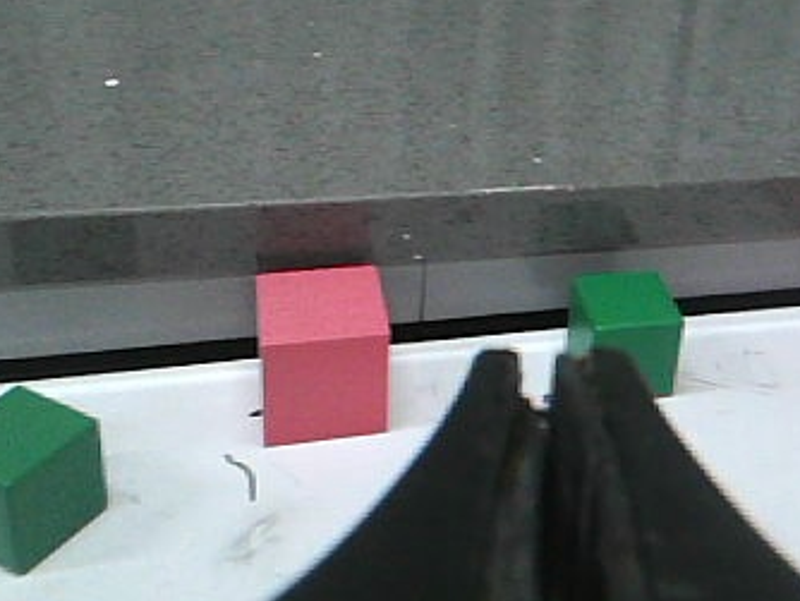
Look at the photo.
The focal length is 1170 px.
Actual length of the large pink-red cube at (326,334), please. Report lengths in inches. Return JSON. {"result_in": 3.3}
